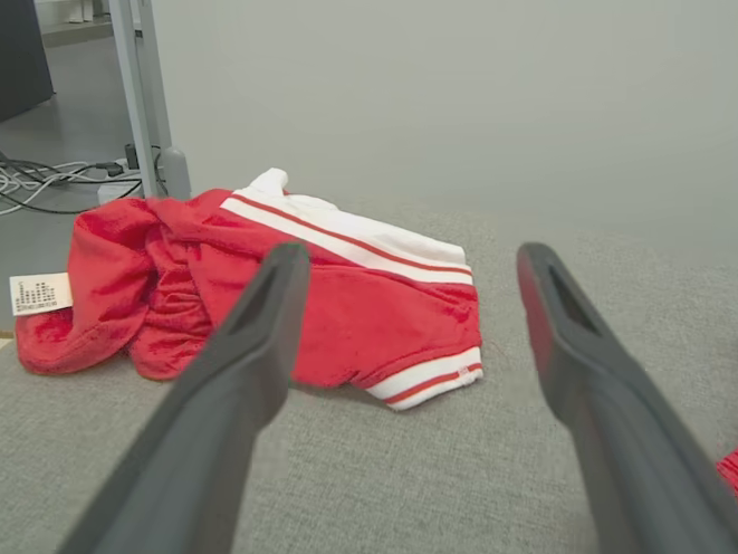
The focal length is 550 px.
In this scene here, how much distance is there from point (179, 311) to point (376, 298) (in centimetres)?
10.6

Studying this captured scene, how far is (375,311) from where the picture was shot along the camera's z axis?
0.287m

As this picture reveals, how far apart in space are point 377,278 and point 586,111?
485mm

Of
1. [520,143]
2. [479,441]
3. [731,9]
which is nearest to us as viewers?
[479,441]

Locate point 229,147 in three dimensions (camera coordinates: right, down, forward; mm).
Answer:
(-227, -211, 904)

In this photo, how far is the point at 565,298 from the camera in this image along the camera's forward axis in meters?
0.086

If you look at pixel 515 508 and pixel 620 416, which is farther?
pixel 515 508

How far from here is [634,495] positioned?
59 millimetres

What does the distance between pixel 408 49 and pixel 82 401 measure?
0.579 m

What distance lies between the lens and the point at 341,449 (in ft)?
0.826

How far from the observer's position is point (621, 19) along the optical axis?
22.79 inches

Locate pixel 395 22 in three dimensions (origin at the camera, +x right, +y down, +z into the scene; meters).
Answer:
(0.034, -0.334, 0.689)

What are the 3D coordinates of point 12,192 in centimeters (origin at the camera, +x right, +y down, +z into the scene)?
(-84.4, -20.3, 136.1)

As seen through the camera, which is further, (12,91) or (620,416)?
(12,91)

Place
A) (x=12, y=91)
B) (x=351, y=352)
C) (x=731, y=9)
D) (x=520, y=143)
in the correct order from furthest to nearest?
1. (x=12, y=91)
2. (x=520, y=143)
3. (x=731, y=9)
4. (x=351, y=352)

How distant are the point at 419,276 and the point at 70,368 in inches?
7.59

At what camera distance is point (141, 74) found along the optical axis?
3.177 feet

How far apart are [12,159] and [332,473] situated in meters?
1.623

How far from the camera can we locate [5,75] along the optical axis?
5.690 feet

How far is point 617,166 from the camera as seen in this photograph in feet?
2.180

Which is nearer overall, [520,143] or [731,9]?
[731,9]

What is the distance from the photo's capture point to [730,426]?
9.62 inches

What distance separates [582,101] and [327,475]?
575 mm
